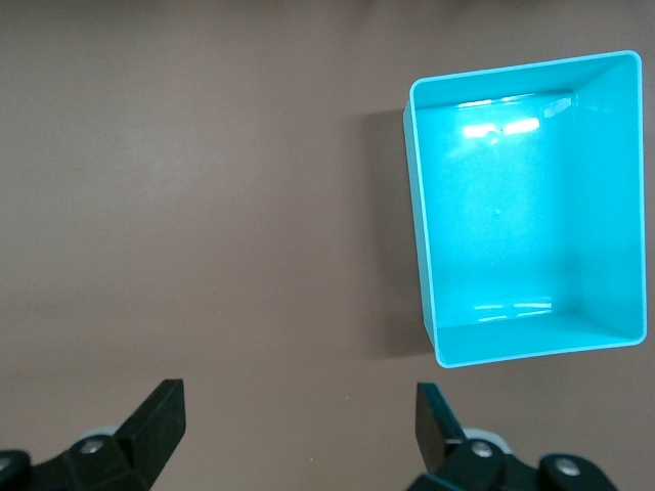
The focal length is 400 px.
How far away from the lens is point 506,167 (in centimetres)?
51.8

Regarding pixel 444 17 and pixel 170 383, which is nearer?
pixel 170 383

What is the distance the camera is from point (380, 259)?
0.537 metres

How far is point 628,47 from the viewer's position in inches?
19.57

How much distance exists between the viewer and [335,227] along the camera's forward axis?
53.1 cm

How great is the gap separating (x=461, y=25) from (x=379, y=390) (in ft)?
1.633

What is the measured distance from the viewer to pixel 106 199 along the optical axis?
0.528 m

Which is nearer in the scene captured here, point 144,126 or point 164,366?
point 144,126

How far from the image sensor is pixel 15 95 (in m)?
0.511

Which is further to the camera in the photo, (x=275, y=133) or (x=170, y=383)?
(x=275, y=133)

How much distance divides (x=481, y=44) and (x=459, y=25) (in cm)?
3.8

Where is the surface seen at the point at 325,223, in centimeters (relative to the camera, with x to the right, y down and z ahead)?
(-0.5, -3.2, 53.0)

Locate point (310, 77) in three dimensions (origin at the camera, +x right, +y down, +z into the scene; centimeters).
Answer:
(-2.5, -21.8, 50.5)

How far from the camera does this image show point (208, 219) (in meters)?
0.530

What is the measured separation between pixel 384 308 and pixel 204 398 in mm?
288

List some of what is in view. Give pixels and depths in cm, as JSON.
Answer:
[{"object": "turquoise bin", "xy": [525, 205], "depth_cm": 52.5}]

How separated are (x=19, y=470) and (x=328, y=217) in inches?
17.64

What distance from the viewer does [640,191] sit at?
42.0cm
